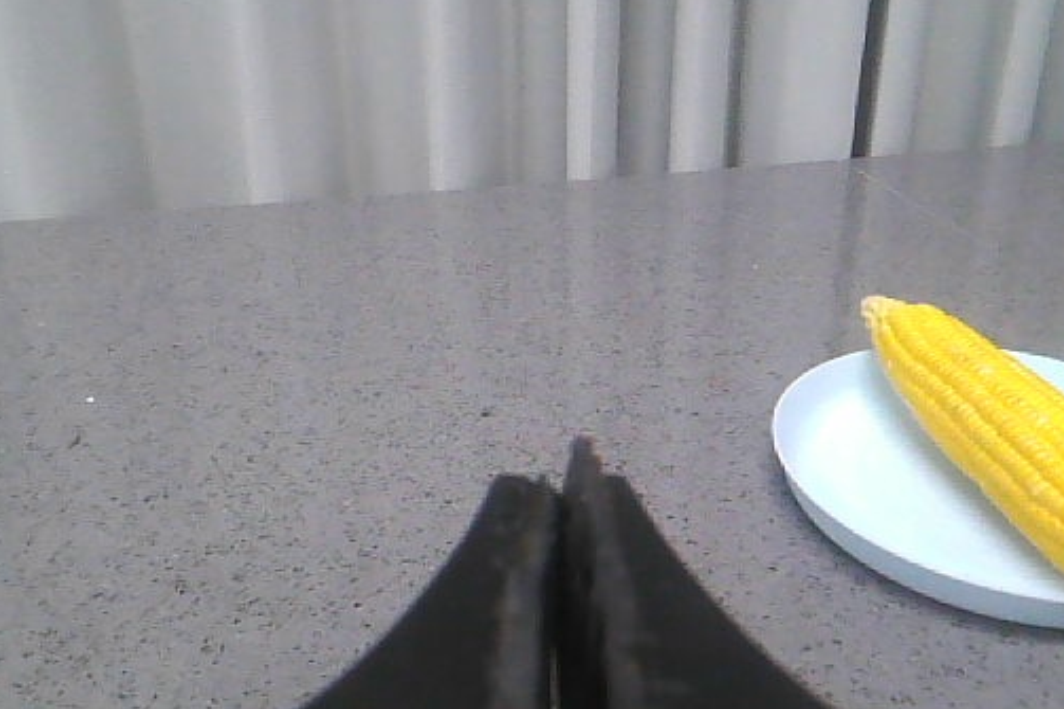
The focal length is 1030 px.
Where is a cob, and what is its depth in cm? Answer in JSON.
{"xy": [1058, 475], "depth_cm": 36.4}
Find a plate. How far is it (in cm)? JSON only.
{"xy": [866, 470], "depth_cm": 43.2}
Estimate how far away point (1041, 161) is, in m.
0.847
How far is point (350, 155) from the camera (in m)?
0.784
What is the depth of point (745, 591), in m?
0.371
